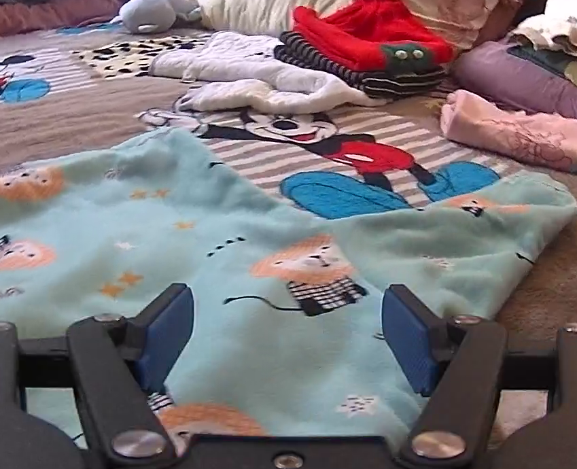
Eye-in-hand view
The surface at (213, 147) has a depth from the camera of 48.9 cm.
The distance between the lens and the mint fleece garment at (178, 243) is 32.7 cm.
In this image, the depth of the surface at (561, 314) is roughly 29.1 cm.
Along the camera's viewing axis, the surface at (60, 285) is 26.2 cm out.
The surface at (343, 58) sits 63.2 cm from the camera.
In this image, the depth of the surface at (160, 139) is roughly 42.4 cm.
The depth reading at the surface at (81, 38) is 95.1 cm.
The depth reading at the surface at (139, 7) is 97.3 cm.
